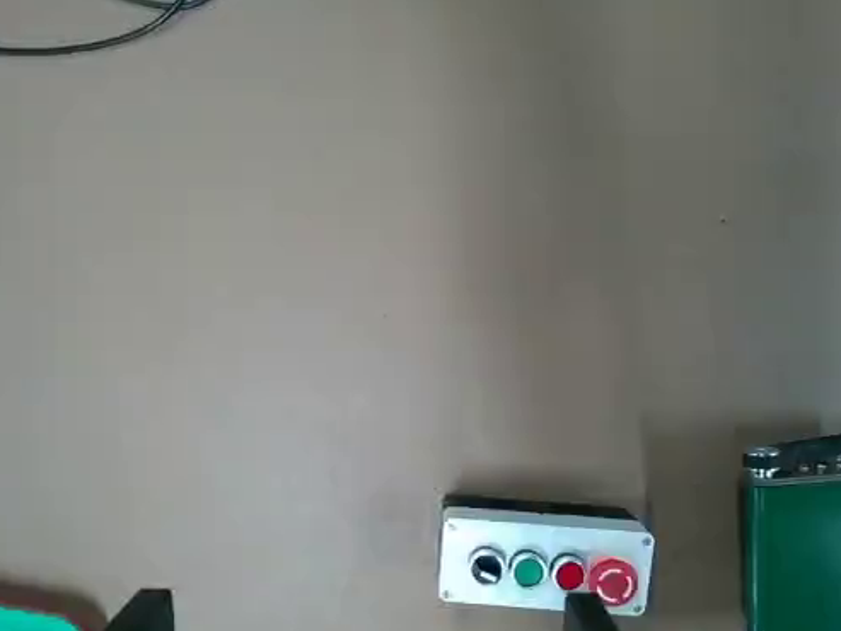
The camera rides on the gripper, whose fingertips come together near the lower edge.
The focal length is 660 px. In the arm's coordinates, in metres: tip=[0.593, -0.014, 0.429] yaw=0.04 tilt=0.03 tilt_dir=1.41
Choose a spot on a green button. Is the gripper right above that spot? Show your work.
Green button: pixel (529, 570)
Going straight down, the gripper lands at: (405, 397)
Offset right in the image ≈ 0.099 m
Offset up in the image ≈ -0.130 m
Image right, in the arm's axes = (cos(yaw), sin(yaw)) = (cos(0.04), sin(0.04)) = (0.999, 0.040)
Image up, in the arm's axes = (-sin(yaw), cos(yaw)) = (-0.040, 0.999)
Move = offset right × image right + offset up × image up = 0.099 × (0.999, 0.040) + (-0.130) × (-0.040, 0.999) = (0.104, -0.126) m
New position = tip + move = (0.593, -0.014) + (0.104, -0.126) = (0.697, -0.140) m
Distance to move = √(0.104² + (-0.126)²) = 0.163 m
Lined up (within 0.02 m)? 0.163 ≥ 0.02, so no
